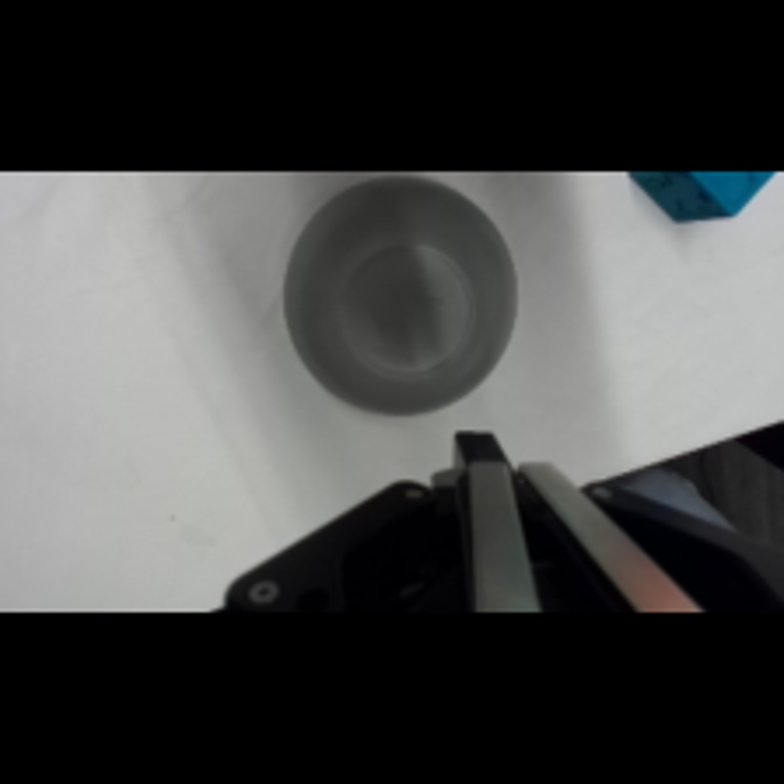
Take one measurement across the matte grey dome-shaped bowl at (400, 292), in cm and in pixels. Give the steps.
Actual size ≈ 16.1 cm
Opposite edges: (288, 297), (516, 297)
Apparent size = 516 - 288 = 228 px
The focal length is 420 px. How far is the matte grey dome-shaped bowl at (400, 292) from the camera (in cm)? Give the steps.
Distance from the camera = focal length × actual size / apparent size = 420 × 16.1 / 228 = 29.7 cm
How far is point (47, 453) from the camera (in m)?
0.343
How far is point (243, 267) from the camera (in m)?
0.312
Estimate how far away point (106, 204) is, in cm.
29.5
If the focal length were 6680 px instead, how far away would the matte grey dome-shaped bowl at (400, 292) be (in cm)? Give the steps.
Distance from the camera = focal length × actual size / apparent size = 6680 × 16.1 / 228 = 471.7 cm
